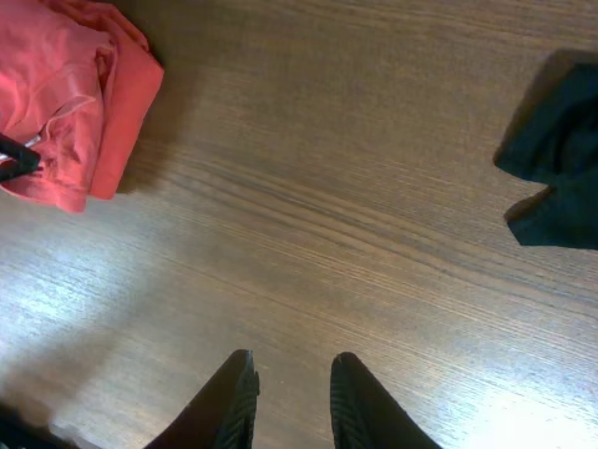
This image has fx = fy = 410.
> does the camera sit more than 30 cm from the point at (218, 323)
Yes
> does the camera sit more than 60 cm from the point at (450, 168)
No
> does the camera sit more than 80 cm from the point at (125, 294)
No
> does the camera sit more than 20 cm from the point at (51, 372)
Yes
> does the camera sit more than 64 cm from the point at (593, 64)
No
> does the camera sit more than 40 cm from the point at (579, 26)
No
